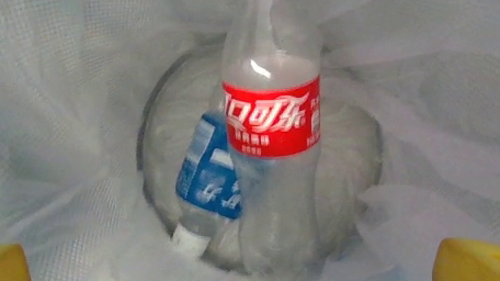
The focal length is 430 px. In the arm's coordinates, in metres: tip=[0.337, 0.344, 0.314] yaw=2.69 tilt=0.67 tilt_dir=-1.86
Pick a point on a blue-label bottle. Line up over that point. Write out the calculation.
Blue-label bottle: at (207, 179)
Going straight down, the gripper lands at: (273, 213)
Error right in the image ≈ -0.049 m
Error up in the image ≈ 0.028 m
Image right, in the arm's axes = (cos(yaw), sin(yaw)) = (cos(2.69), sin(2.69)) = (-0.900, 0.436)
Image up, in the arm's axes = (-sin(yaw), cos(yaw)) = (-0.436, -0.900)
Move = error right * image right + error up * image up = -0.049 * (-0.900, 0.436) + 0.028 * (-0.436, -0.900) = (0.032, -0.047) m
Goal = tip + move = (0.337, 0.344) + (0.032, -0.047) = (0.369, 0.297) m
Length of the move = sqrt(0.032^2 + (-0.047)^2) = 0.057 m
Already lined up (within 0.02 m)? 0.057 >= 0.02, so no
